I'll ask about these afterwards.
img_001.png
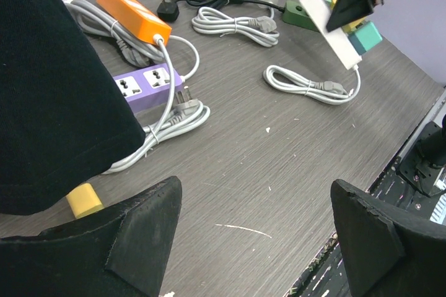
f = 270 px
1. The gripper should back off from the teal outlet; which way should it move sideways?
left
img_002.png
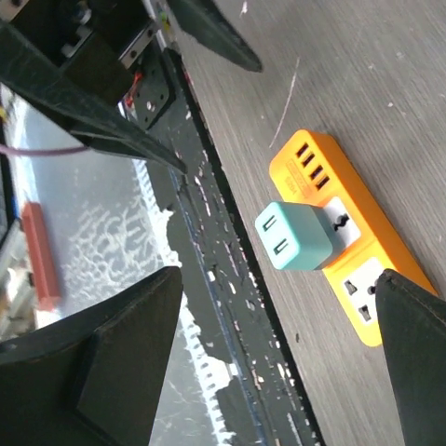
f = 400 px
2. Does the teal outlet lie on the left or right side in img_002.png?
right
